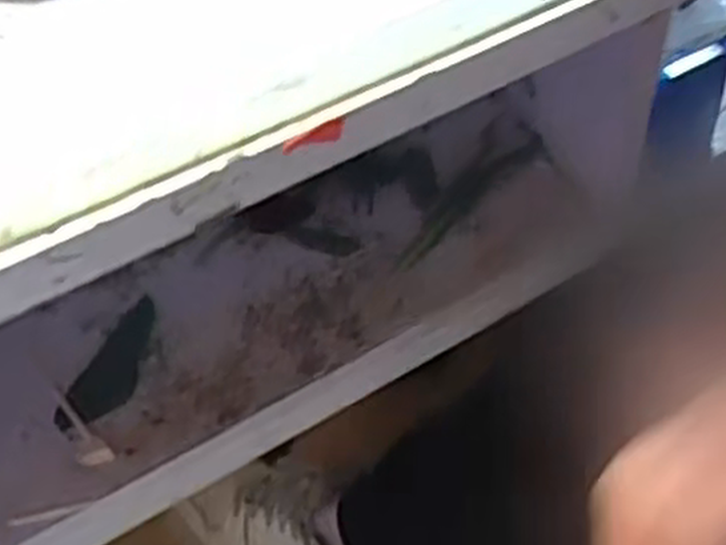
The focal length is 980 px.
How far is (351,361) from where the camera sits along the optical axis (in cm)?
45.5

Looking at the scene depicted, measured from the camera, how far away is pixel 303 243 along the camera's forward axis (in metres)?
0.482

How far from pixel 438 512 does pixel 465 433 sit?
2.48 inches

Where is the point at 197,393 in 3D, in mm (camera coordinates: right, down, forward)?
(-68, 50, 454)

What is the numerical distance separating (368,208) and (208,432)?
0.407 ft

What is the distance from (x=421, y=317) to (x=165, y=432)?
0.118 metres

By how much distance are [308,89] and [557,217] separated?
14.9 centimetres

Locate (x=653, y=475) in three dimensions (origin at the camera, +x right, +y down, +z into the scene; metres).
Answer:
(0.081, 0.056, 0.271)

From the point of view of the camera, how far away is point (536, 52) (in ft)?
1.107

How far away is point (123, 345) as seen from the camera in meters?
0.466

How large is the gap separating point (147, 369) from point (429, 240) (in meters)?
0.137

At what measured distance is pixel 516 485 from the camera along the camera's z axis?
2.306 ft

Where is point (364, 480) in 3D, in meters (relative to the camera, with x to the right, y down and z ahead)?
(0.005, 0.150, 0.756)

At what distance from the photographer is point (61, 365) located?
1.516ft

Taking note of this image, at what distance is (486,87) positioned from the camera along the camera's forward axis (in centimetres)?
33.8

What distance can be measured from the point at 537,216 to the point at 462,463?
295 mm

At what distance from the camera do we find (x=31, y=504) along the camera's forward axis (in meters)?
0.439

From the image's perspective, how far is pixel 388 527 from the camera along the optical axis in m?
0.751
